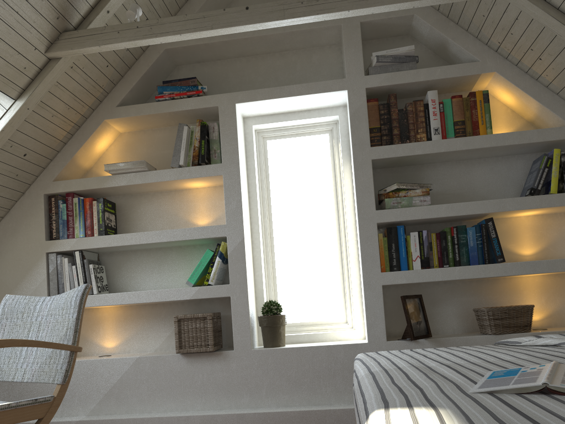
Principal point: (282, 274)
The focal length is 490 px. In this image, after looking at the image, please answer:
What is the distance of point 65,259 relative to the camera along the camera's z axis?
8.89ft

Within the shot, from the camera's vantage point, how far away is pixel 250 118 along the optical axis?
2816 mm

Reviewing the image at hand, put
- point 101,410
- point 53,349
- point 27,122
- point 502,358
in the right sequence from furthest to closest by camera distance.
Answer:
1. point 101,410
2. point 27,122
3. point 53,349
4. point 502,358

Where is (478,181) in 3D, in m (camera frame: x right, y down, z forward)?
(1.06, -0.51, 2.64)

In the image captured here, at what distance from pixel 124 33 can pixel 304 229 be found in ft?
4.52

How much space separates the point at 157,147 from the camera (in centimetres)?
288

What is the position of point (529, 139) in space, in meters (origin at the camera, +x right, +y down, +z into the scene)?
(1.23, -0.68, 2.42)

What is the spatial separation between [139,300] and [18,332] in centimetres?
86

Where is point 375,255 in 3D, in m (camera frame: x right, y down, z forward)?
(0.48, -0.10, 2.49)

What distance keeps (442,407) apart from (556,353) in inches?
28.2

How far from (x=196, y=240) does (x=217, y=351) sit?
62 centimetres

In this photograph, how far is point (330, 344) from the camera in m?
2.49

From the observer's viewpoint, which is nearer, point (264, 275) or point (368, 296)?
point (368, 296)

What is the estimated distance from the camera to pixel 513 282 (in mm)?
2587

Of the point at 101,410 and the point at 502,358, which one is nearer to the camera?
the point at 502,358

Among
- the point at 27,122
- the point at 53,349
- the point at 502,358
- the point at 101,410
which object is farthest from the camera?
the point at 101,410

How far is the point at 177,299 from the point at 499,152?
6.12ft

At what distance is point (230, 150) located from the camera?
2.61 metres

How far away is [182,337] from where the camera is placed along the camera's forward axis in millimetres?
2555

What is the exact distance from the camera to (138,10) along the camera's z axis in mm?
2205

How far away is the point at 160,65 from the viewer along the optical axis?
9.07 ft

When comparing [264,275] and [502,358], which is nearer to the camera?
[502,358]

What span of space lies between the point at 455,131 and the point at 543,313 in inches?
41.8
